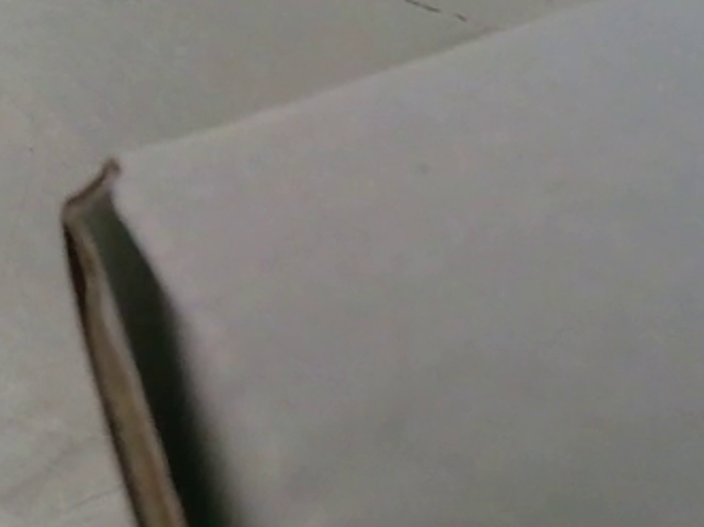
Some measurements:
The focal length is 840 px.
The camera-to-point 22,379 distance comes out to 21 cm.
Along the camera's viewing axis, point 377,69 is 23 cm out.
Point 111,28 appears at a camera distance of 22 cm.
